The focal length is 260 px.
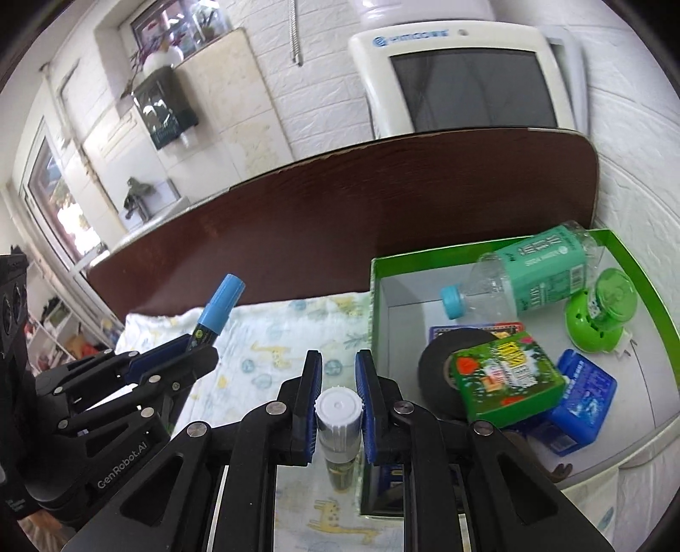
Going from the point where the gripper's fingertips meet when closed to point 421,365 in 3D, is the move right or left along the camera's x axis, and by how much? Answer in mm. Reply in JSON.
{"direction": "right", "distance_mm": 60}

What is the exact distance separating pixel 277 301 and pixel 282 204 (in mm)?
130

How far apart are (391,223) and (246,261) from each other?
159mm

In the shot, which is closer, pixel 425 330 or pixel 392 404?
pixel 392 404

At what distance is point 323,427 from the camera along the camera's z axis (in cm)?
8.2

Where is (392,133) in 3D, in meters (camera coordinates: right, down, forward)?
(0.048, -0.139, 0.199)

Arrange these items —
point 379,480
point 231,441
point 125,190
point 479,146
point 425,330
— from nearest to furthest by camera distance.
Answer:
point 231,441, point 379,480, point 479,146, point 425,330, point 125,190

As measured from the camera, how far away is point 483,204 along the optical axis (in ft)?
0.627

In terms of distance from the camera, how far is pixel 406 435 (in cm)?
6.9

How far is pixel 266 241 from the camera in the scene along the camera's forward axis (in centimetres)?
25.3

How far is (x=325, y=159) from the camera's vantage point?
0.621 feet

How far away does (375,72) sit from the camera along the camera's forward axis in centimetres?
17.1

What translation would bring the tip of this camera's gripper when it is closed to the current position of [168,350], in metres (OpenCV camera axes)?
(-0.105, 0.000, 0.004)

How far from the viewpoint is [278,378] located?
0.259 meters

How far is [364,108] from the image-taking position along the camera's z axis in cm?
56.9

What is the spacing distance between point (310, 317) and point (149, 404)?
21.8 cm

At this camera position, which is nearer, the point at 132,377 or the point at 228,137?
the point at 132,377

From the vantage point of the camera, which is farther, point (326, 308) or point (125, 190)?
point (125, 190)

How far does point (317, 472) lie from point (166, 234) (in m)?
0.302

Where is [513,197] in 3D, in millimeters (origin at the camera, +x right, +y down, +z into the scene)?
(151, -80, 180)

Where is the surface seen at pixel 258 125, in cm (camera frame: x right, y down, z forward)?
(-22.8, -46.8, 61.5)

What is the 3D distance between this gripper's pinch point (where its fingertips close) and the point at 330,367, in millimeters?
126

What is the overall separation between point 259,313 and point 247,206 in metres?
0.144

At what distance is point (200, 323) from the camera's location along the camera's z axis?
5.66 inches

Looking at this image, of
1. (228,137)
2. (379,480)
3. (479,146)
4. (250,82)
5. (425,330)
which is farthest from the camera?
(228,137)

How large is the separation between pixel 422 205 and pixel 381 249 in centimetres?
5.8

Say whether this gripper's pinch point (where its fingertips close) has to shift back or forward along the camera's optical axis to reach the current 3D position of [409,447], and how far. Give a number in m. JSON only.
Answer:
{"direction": "back", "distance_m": 0.066}
